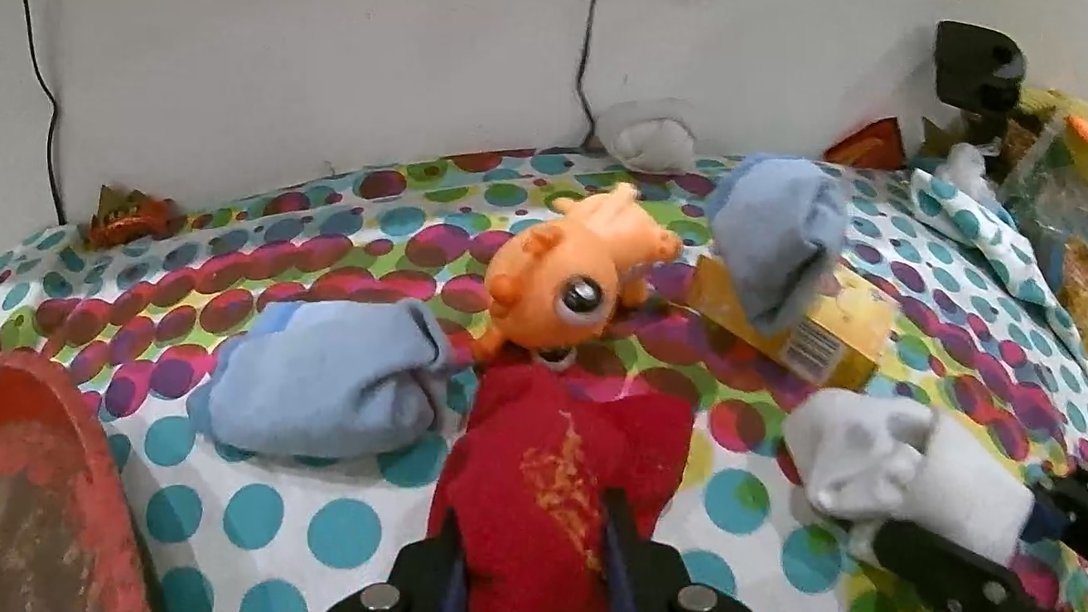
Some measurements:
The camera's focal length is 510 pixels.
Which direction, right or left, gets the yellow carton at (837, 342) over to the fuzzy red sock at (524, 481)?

left

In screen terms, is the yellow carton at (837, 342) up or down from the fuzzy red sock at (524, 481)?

up

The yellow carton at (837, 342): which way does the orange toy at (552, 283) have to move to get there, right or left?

right

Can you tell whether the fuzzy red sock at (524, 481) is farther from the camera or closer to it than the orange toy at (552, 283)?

closer

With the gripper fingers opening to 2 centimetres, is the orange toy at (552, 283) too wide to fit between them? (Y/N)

Y.

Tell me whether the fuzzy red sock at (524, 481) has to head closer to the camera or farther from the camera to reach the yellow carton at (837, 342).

farther

